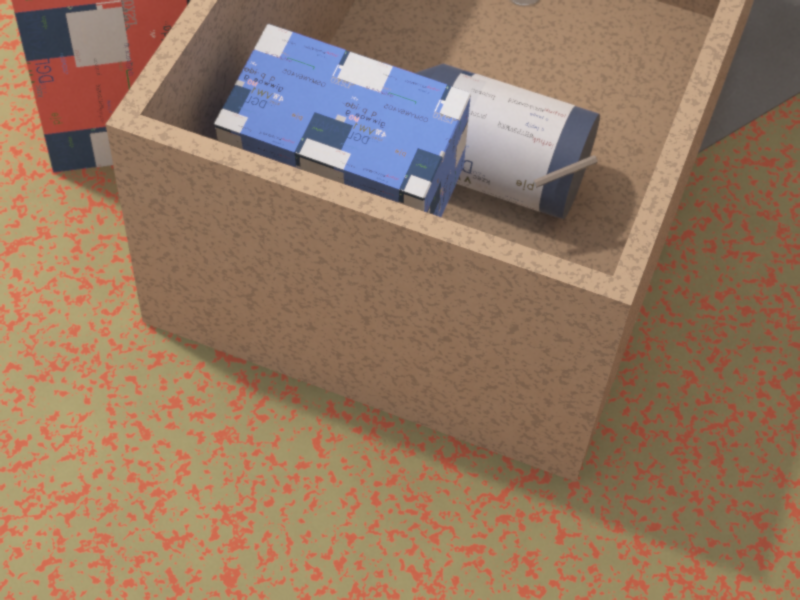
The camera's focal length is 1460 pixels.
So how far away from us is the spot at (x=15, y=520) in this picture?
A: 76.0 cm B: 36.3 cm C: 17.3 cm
A
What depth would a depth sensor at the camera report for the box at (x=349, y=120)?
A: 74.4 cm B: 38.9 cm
A
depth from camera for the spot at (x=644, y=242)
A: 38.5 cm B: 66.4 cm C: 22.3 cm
B
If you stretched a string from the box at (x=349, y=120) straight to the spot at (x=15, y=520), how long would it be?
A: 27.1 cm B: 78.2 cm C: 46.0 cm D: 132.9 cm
A
